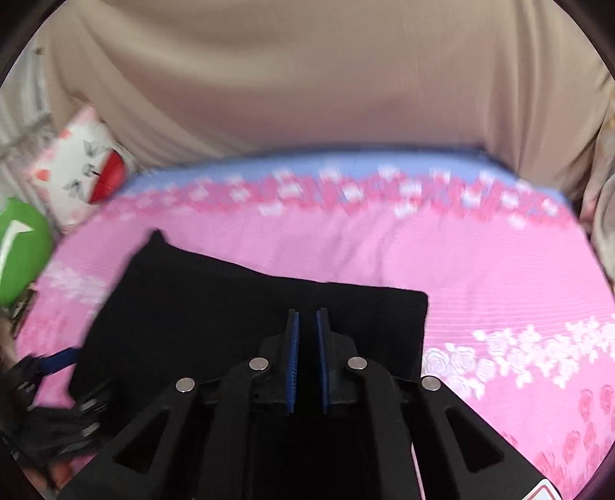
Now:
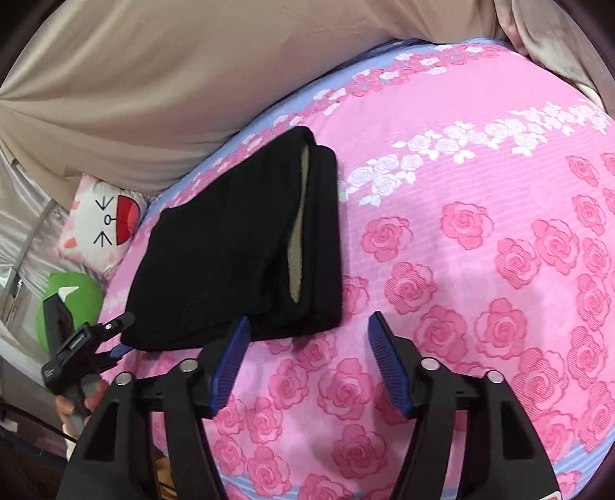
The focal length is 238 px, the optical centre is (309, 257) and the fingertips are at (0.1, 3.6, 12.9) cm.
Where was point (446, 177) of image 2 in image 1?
[506, 401]
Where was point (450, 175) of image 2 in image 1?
[509, 401]
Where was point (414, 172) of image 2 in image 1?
[485, 384]
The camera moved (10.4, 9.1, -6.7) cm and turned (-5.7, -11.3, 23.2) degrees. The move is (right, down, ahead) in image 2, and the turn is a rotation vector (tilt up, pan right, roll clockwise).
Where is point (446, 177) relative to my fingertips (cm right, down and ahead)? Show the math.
Match in image 1: (506, 401)
Lens distortion: too large to triangulate
Depth ≈ 15.0 cm
Right of the camera ≈ 10.4 cm
Down from the camera ≈ -6.1 cm
Offset = (right, down, depth) − fingertips = (10.4, -6.1, 15.0) − (0.1, 3.6, 12.9) = (10.3, -9.7, 2.1) cm
If I closed now, would that point be between the fingertips? no
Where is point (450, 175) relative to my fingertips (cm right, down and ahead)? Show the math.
Match in image 1: (509, 401)
Lens distortion: too large to triangulate
Depth ≈ 14.9 cm
Right of the camera ≈ 10.7 cm
Down from the camera ≈ -6.2 cm
Offset = (right, down, depth) − fingertips = (10.7, -6.2, 14.9) − (0.1, 3.6, 12.9) = (10.6, -9.8, 2.0) cm
If I closed now, would that point be between the fingertips? no
